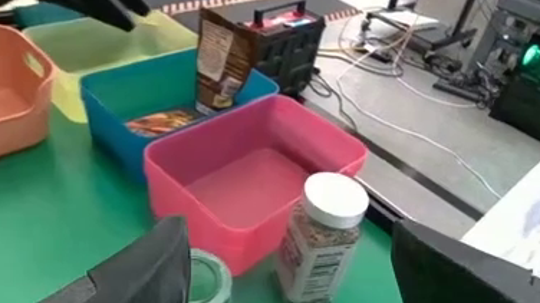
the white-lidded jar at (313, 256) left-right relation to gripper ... right
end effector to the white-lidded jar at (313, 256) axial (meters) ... 0.191
